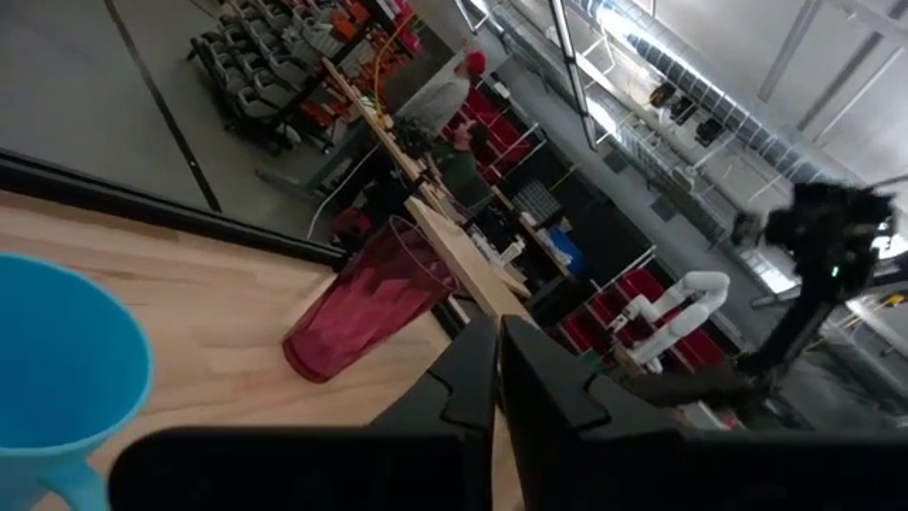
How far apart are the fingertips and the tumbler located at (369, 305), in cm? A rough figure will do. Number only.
31
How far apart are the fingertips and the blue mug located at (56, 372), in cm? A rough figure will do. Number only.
21
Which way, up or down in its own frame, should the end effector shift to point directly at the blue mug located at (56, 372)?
down
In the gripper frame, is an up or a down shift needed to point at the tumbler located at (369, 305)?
down
